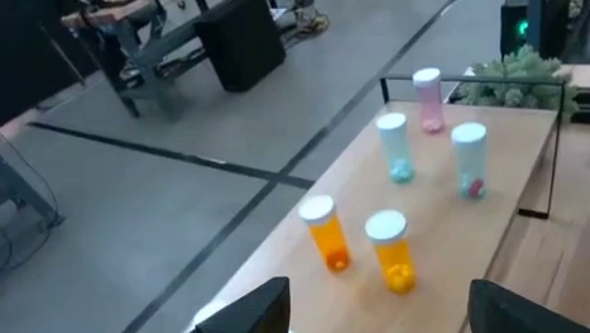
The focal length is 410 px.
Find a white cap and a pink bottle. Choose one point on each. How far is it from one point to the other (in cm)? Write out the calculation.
White cap: at (385, 226), depth ≈ 26.5 cm
Pink bottle: at (427, 76), depth ≈ 40.3 cm
Gap across the image ≈ 15.7 cm
Depth gap = 40.3 - 26.5 = 13.8 cm
Total distance = sqrt(gap across the image^2 + depth gap^2) = sqrt(15.7^2 + 13.8^2) = 20.9 cm
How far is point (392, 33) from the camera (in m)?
3.261
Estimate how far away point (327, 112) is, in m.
2.620
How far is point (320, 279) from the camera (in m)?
0.328
